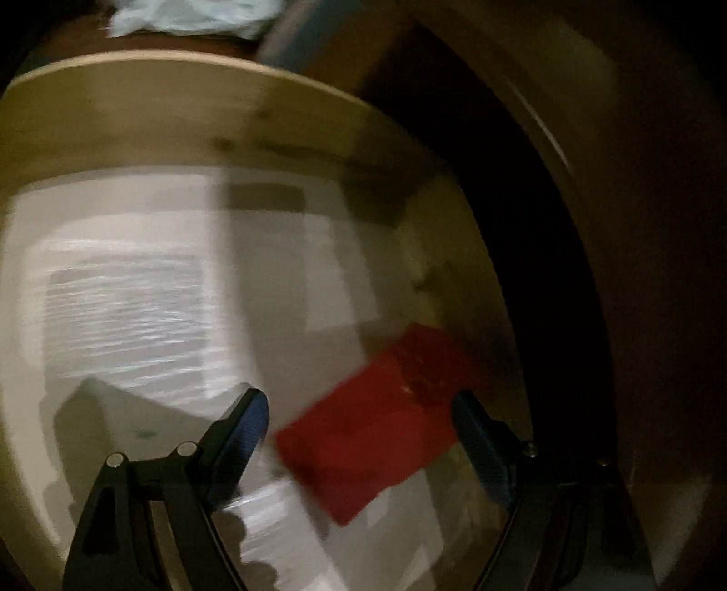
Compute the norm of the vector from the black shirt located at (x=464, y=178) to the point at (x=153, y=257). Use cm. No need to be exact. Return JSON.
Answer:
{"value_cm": null}
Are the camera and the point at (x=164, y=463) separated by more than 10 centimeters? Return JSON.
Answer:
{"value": false}
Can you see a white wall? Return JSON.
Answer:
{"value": false}
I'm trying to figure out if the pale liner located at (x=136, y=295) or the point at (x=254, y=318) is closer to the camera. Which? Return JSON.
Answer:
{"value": "pale liner located at (x=136, y=295)"}
